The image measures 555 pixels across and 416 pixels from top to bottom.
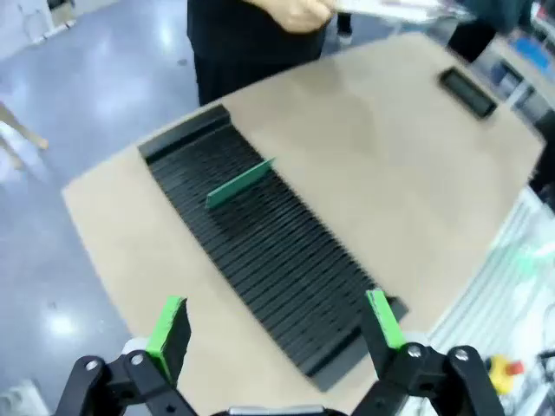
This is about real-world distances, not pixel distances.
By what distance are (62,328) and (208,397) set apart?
1234mm

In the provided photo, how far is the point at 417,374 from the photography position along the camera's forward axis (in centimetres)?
8.4

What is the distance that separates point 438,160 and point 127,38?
2.51 meters

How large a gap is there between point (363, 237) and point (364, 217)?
0.04m

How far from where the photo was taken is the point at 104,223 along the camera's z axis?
47.7cm

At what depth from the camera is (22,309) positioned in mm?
1153

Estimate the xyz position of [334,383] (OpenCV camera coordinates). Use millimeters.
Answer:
(76, 226, 369)

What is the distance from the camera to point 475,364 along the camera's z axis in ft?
0.27

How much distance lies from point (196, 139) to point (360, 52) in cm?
55.1

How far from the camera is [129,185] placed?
51.1 centimetres

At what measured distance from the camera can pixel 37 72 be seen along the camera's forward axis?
6.053 feet

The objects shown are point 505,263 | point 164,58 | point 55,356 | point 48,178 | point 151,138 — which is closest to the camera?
point 151,138

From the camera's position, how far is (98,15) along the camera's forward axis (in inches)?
88.57

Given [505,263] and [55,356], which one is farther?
[55,356]

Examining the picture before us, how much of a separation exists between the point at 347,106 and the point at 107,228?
550 millimetres

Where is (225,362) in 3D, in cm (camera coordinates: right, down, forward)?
(-7.2, 20.9, 40.0)

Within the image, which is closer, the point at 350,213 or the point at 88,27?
the point at 350,213

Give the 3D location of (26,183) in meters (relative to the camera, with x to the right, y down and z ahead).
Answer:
(-1.490, -0.176, 1.441)

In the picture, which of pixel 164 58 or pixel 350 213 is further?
pixel 164 58

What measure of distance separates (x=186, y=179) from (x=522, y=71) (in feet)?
6.18

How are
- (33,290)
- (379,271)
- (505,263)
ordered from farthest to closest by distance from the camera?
1. (33,290)
2. (505,263)
3. (379,271)

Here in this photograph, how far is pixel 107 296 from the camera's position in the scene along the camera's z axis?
1265 mm

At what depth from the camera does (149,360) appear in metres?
0.09
